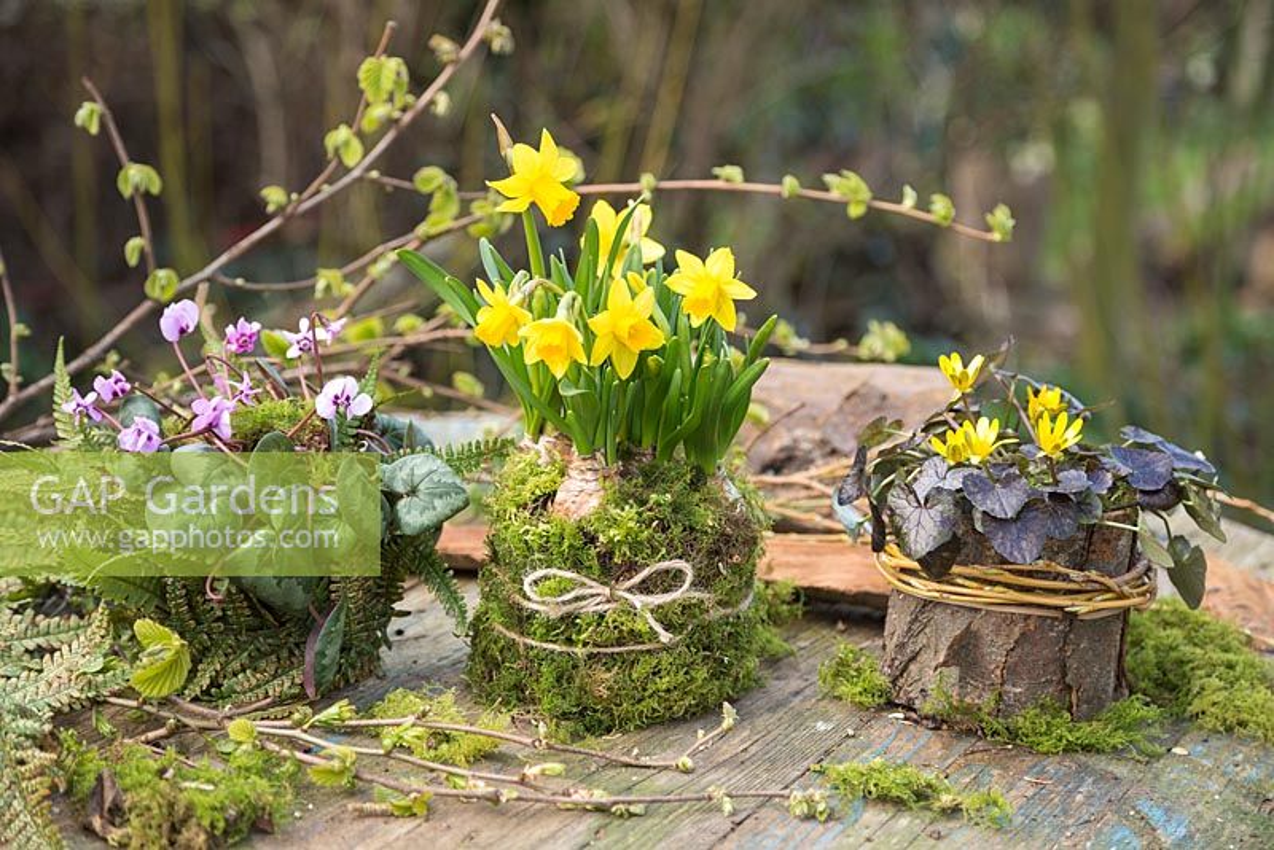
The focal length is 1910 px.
How wide does the moss clump on table at pixel <612, 557> measure (meters)?
roughly 0.144 metres
The wood log slice at pixel <1012, 640> — how wide is it in reality (meters)?
roughly 0.128 metres
What is the distance between the camera and the wood log slice at pixel <1012, 640> (meters)?
roughly 0.970 metres
How much is the width of the green leaf at pixel <424, 492> (meters)?
roughly 0.039 metres
